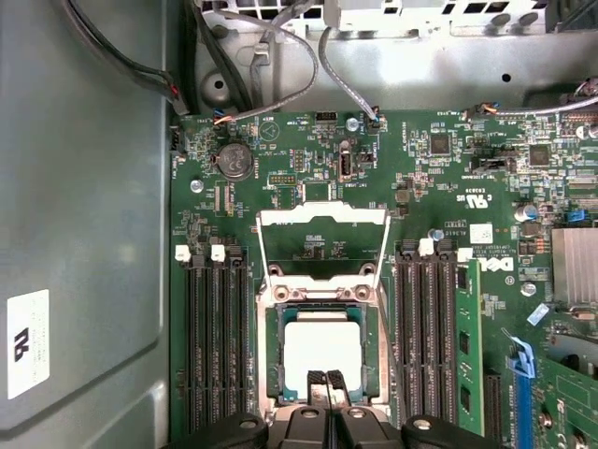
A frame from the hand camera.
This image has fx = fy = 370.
<question>Give your best guess for how wide the coin battery is. [centimetres] No need to be exact.</question>
<answer>2 cm</answer>
<question>Please tell me the depth of the coin battery as seen from the camera. [centimetres] No need to be exact.</question>
<answer>22 cm</answer>
